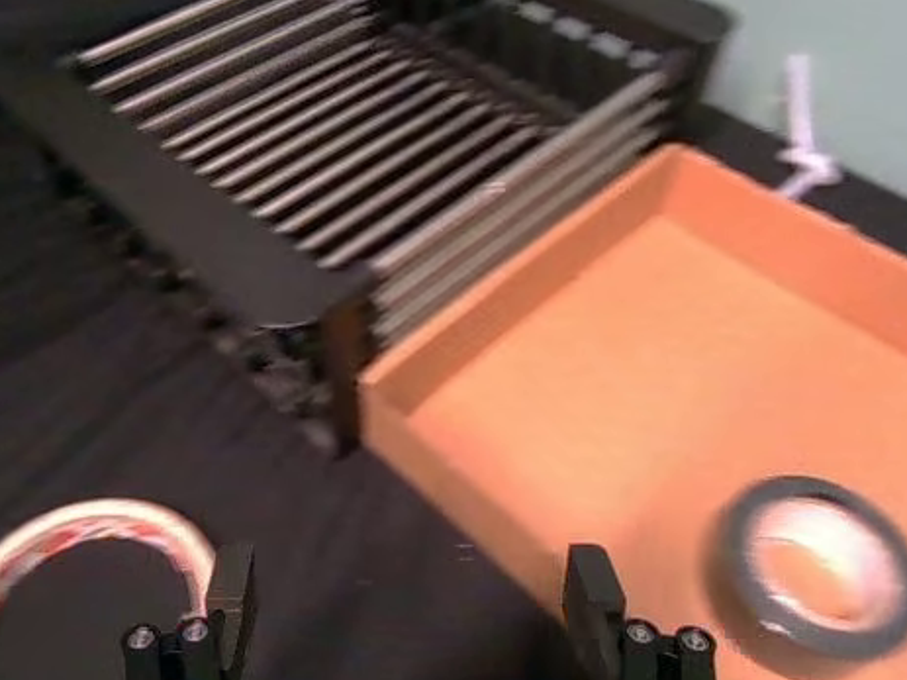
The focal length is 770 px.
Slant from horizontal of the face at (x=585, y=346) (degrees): 0
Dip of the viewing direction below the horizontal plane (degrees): 49
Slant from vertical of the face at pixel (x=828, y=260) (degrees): 4
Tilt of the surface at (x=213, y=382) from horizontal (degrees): 0
